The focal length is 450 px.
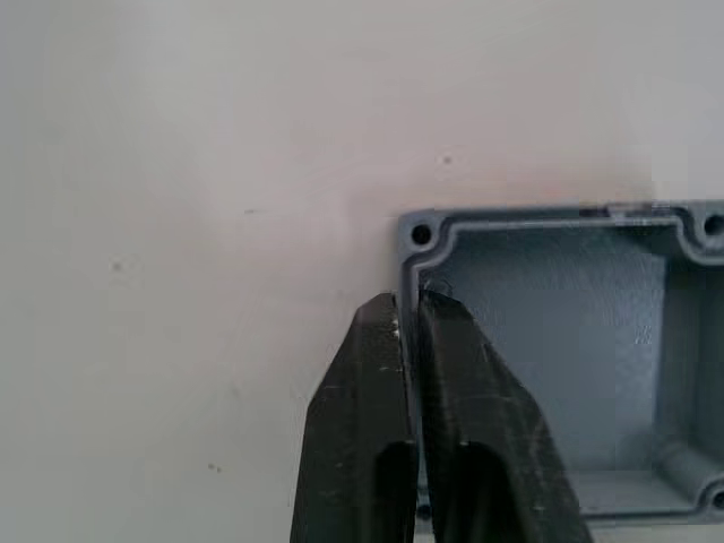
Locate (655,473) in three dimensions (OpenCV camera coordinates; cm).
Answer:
(6.8, 4.7, 10.1)

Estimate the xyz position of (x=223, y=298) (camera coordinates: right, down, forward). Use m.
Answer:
(-0.033, 0.007, 0.108)

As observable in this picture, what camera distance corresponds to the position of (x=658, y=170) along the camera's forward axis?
0.11 metres

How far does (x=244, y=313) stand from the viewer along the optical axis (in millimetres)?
108

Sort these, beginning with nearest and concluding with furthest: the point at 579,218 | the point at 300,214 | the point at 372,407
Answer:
the point at 372,407 → the point at 579,218 → the point at 300,214

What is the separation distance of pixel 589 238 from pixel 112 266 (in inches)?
4.34

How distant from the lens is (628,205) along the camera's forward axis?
0.08 metres

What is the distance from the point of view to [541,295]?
0.326ft

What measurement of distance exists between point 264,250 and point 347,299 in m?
0.02

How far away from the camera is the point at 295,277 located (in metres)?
0.11

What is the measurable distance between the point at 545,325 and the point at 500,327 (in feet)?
0.04

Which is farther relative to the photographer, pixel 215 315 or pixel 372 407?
pixel 215 315

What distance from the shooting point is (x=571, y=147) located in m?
0.11

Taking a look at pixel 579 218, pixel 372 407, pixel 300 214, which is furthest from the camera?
pixel 300 214

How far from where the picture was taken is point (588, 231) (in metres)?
0.09

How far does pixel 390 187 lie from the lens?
0.346 feet

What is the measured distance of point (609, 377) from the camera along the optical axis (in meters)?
0.10

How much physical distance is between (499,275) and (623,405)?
43mm

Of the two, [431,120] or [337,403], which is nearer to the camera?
[337,403]

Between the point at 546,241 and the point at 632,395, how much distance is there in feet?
0.14

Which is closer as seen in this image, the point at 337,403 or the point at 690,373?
the point at 337,403

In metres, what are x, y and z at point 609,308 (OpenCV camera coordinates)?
(0.056, 0.009, 0.099)
